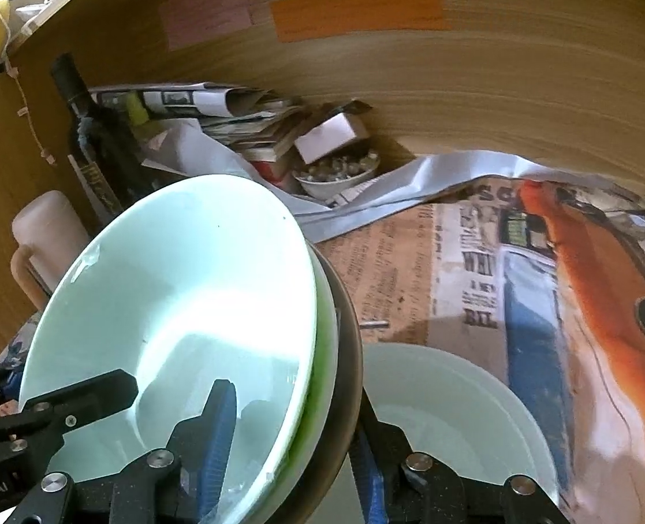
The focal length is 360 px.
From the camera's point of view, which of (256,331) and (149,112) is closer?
(256,331)

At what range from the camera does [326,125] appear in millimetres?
384

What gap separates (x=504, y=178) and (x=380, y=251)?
211 millimetres

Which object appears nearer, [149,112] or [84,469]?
[84,469]

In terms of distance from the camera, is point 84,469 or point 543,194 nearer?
point 84,469

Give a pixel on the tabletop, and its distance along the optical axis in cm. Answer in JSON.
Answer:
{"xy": [473, 347], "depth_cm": 23.4}

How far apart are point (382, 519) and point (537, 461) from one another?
131 mm

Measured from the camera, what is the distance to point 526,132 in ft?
1.193

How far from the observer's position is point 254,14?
1.223ft

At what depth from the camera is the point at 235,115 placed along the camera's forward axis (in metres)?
0.367

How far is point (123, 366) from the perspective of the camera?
14.7cm

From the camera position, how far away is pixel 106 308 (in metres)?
0.147

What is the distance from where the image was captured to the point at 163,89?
34.0 cm

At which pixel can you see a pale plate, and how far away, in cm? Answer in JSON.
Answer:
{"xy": [459, 414], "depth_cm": 17.2}

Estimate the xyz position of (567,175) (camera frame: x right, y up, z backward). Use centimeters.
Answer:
(31.1, 11.7, -36.4)

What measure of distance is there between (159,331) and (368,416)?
10.9cm

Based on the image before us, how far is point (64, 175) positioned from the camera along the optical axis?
0.367 m

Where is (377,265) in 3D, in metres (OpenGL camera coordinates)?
(0.051, -0.003, -0.328)

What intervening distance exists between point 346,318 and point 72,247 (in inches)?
14.64
